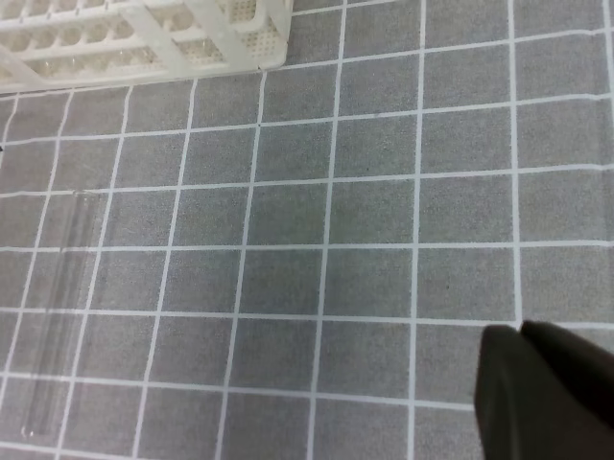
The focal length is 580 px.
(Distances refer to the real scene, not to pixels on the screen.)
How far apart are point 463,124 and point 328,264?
104 mm

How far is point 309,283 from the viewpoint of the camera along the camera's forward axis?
31.3cm

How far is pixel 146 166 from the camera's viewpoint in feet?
1.22

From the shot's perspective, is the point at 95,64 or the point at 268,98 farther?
the point at 95,64

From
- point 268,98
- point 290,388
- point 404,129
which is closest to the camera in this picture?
point 290,388

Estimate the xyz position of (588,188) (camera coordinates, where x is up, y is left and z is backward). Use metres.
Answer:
(0.028, -0.141, -0.283)

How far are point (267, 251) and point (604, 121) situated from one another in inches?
7.27

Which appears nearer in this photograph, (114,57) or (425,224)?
(425,224)

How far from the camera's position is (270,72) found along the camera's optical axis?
1.193 ft

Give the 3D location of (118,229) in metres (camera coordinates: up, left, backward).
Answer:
(0.011, 0.110, -0.363)

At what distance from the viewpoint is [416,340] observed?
0.941 feet

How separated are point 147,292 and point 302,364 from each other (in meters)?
0.10

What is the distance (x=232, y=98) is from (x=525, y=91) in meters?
0.17

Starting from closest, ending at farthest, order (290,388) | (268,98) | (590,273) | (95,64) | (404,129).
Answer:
1. (590,273)
2. (290,388)
3. (404,129)
4. (268,98)
5. (95,64)

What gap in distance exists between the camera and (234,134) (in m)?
0.36

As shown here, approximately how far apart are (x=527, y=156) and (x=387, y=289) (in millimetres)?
98

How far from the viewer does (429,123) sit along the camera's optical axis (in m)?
0.32

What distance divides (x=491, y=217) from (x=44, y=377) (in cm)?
26.7

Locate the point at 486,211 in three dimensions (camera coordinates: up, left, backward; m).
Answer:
(0.018, -0.096, -0.296)

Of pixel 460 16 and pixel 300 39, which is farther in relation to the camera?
pixel 300 39

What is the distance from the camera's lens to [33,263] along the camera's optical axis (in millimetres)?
374

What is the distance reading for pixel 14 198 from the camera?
15.57 inches

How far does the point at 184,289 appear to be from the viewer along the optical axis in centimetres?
33.5
